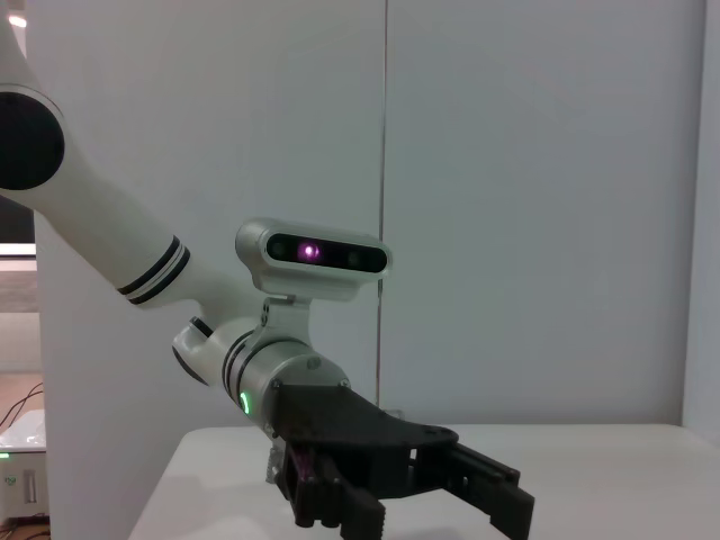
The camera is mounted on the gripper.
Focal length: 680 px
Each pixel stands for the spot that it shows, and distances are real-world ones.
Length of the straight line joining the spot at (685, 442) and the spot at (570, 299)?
Between the spot at (685, 442) and the spot at (570, 299), the distance is 8.1 inches.
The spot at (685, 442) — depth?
Measured from the camera, the spot at (685, 442) is 30.8 inches away.
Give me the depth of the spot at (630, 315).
Looking through the camera, the spot at (630, 315) is about 31.7 inches away.
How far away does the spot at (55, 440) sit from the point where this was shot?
Measured from the camera, the spot at (55, 440) is 29.9 inches away.
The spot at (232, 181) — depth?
In camera coordinates, the spot at (232, 181) has a depth of 28.7 inches.
